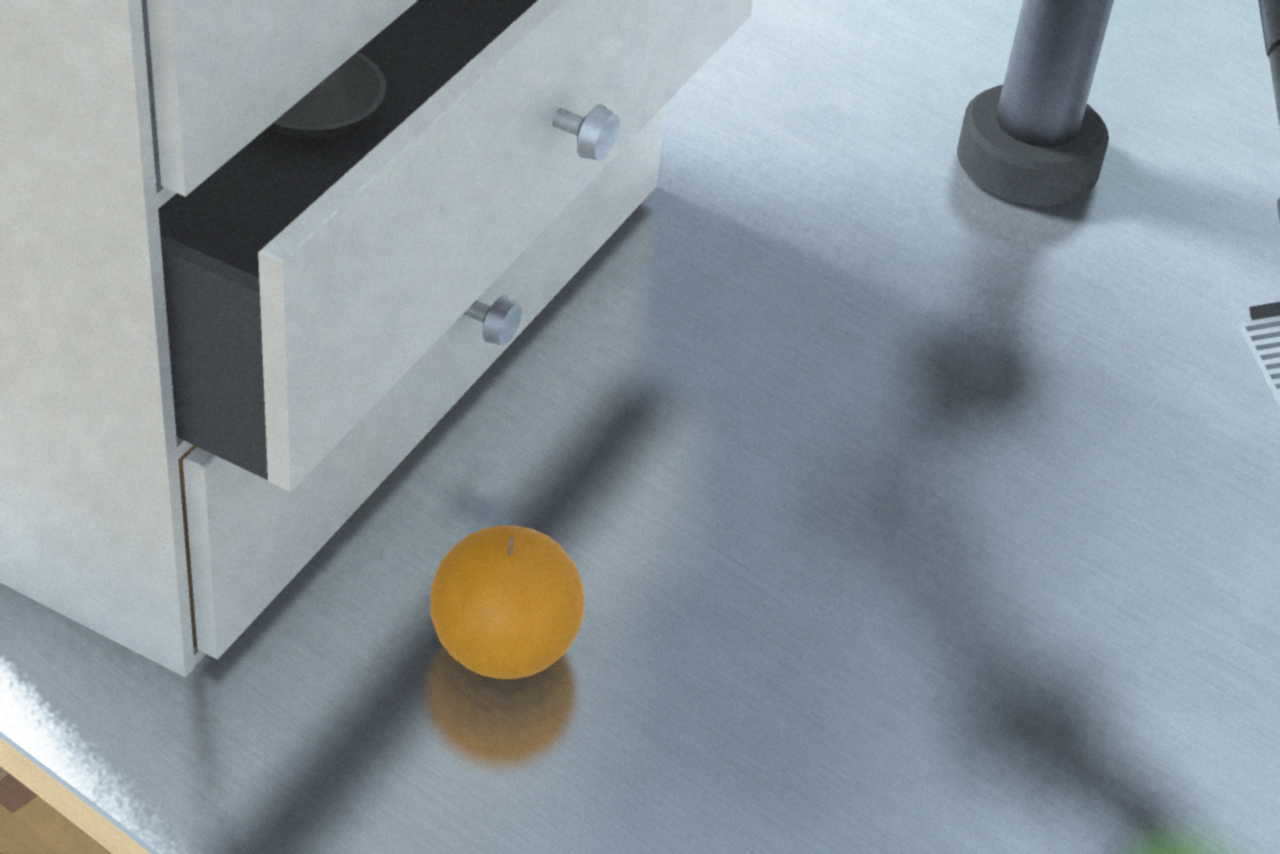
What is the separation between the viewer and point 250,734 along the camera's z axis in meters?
1.12

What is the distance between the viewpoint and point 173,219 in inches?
45.29

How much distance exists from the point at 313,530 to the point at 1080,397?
46.0cm

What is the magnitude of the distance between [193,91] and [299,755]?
13.95 inches

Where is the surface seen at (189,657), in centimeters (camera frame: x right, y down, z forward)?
(-22.2, 11.4, 113.6)

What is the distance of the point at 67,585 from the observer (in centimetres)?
114.4

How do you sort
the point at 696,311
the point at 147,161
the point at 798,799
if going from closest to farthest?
the point at 147,161, the point at 798,799, the point at 696,311

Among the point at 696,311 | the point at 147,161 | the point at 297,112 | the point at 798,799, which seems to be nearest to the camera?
the point at 147,161

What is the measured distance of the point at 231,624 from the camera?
44.77 inches

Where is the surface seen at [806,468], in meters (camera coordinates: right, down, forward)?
(0.093, 0.023, 1.283)

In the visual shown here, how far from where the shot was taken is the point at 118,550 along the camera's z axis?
1101mm

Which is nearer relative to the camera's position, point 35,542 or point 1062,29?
point 35,542

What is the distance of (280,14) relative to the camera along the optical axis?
0.95 metres

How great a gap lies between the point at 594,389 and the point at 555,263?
0.08 meters

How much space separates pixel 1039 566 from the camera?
4.081ft

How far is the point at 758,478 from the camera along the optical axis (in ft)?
4.18

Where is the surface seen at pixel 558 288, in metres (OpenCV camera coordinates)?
(-0.048, -0.082, 1.357)

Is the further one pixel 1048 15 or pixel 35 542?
pixel 1048 15

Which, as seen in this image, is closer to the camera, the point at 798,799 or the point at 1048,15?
the point at 798,799

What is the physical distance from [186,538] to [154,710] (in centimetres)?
9.5

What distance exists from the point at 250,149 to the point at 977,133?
498 mm

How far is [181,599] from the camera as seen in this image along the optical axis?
3.620 ft

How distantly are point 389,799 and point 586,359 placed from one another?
1.087ft
